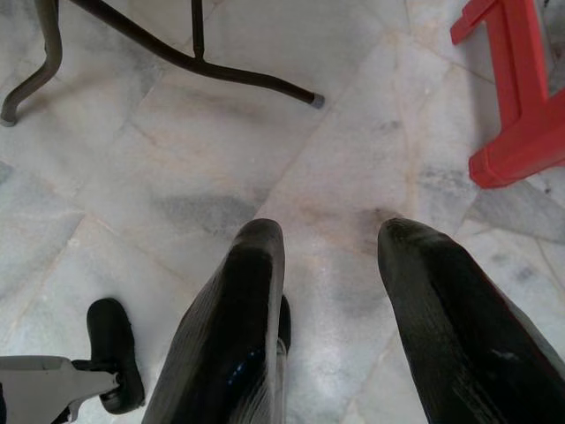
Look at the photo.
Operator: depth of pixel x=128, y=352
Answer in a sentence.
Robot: Looking through the camera, pixel x=128, y=352 is about 61.4 cm away.
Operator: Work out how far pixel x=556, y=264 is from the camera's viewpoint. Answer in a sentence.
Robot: The estimated depth of pixel x=556, y=264 from the camera is 63.8 cm.
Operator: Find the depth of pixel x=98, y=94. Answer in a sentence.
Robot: The estimated depth of pixel x=98, y=94 from the camera is 72.0 cm.
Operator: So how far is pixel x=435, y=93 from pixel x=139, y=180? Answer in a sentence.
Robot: Pixel x=435, y=93 and pixel x=139, y=180 are 60.1 cm apart.
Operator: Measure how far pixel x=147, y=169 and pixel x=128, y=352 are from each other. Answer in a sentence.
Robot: Going straight from pixel x=147, y=169 to pixel x=128, y=352 covers 33.3 cm.
